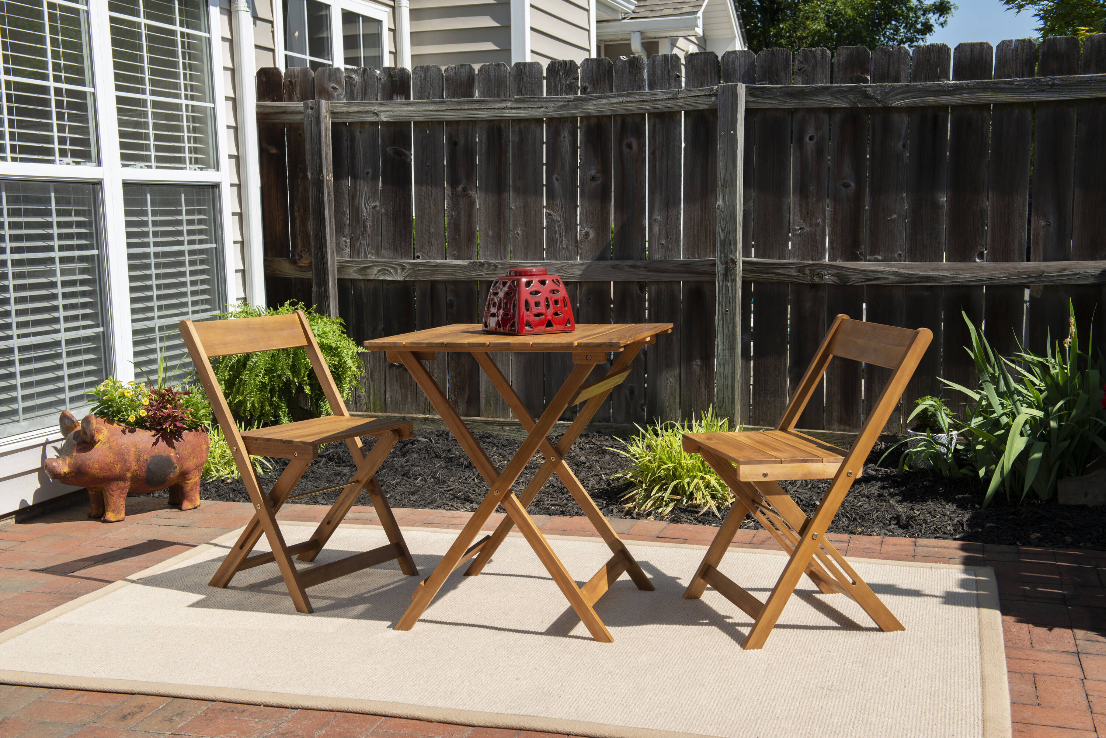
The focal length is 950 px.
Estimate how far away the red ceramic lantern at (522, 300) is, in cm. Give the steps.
Edges: (482, 317), (573, 317)
Actual size ≈ 30.5 cm
Size in the image = 573 − 482 = 91 px
Depth = focal length × actual size ÷ size in the image = 950 × 30.5 ÷ 91 = 318.4 cm
